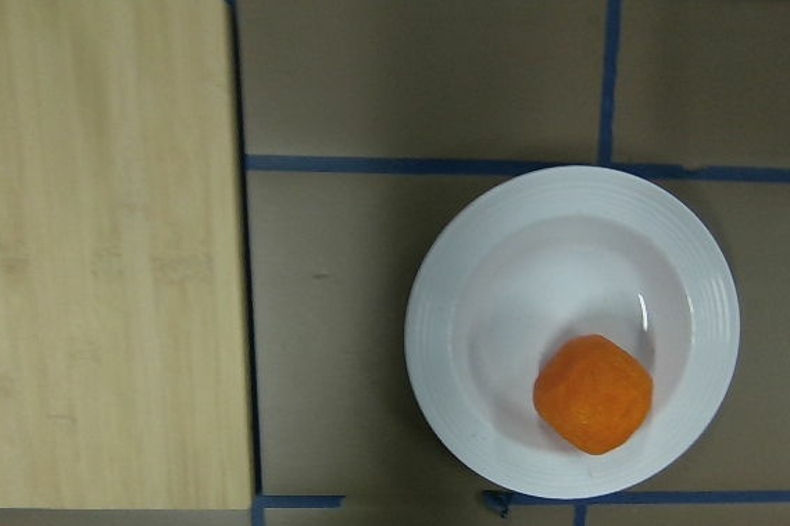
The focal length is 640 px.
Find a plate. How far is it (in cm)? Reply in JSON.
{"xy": [568, 251], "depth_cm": 43.7}
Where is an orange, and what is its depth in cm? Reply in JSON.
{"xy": [593, 390], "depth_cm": 39.8}
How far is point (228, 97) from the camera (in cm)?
39.3
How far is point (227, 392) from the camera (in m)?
0.433
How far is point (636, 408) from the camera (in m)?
0.401
